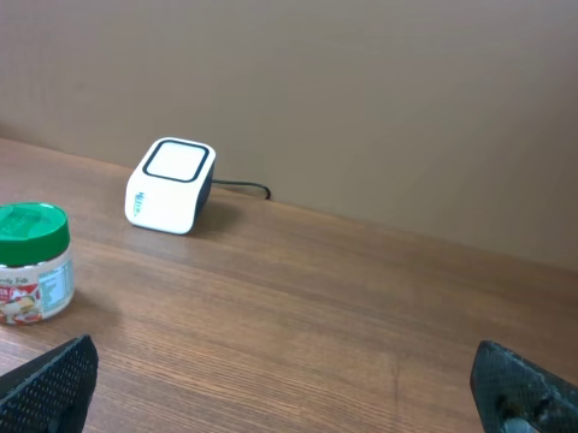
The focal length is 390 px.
Point (253, 326) further away than point (357, 254)? True or false?

False.

Point (211, 194) further away than point (62, 236)? True or false?

True.

camera to point (165, 120) distance pls
Answer in metres.

0.623 m.

Looking at this photo, what's the depth of point (440, 194) in metres?

0.596 m.

